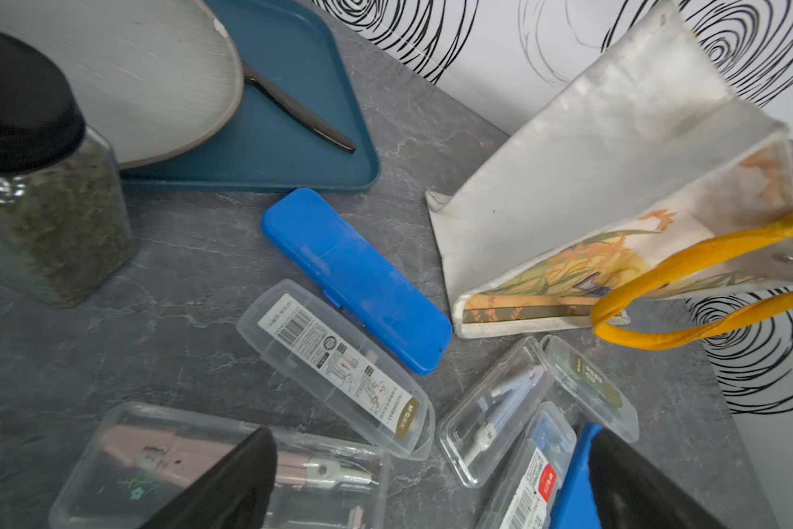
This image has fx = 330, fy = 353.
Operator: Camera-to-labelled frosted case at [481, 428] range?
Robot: Estimated at 24.9 centimetres.
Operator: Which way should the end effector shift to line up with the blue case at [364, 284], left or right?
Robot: left
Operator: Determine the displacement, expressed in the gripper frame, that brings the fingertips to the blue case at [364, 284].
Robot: Move 5.1 centimetres left, 3.8 centimetres down and 14.2 centimetres forward.
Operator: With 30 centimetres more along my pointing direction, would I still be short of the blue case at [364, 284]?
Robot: nope
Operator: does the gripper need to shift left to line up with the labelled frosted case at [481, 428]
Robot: nope
